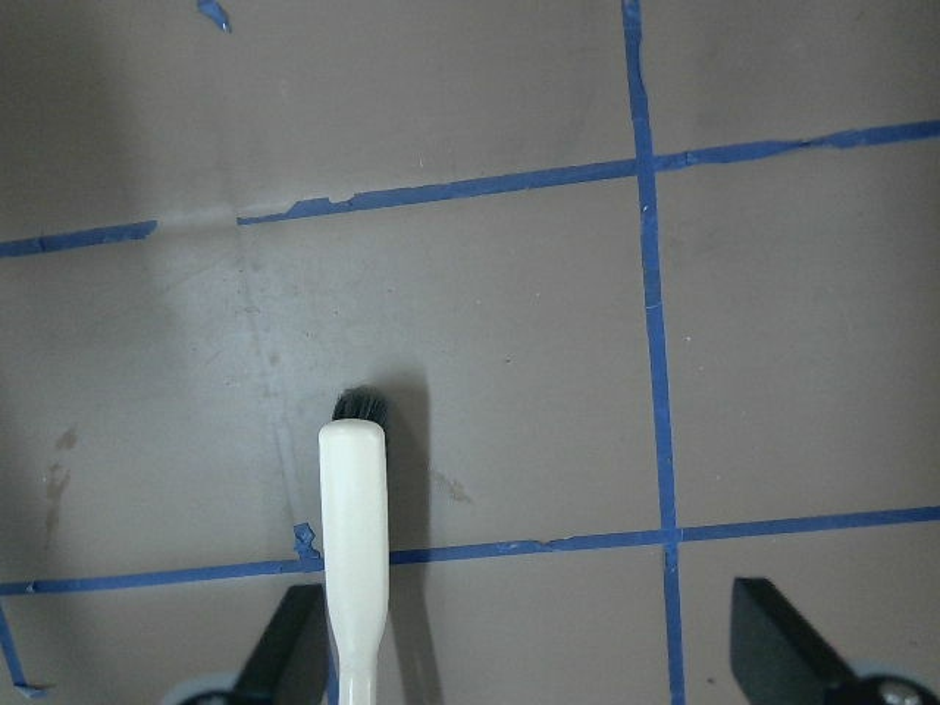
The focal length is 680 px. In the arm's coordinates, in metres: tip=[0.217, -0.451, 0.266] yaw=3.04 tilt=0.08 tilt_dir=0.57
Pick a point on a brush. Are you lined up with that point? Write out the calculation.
Brush: pixel (354, 542)
Where the gripper would land: (520, 372)
Error right in the picture ~ -0.100 m
Error up in the picture ~ -0.094 m
Picture right, in the arm's axes = (cos(yaw), sin(yaw)) = (cos(3.04), sin(3.04)) = (-0.995, 0.101)
Picture up, in the arm's axes = (-sin(yaw), cos(yaw)) = (-0.101, -0.995)
Move = error right * picture right + error up * picture up = -0.100 * (-0.995, 0.101) + (-0.094) * (-0.101, -0.995) = (0.109, 0.083) m
Goal = tip + move = (0.217, -0.451) + (0.109, 0.083) = (0.326, -0.368) m
Length of the move = sqrt(0.109**2 + 0.083**2) = 0.137 m
Lined up (within 0.02 m)? 0.137 >= 0.02, so no
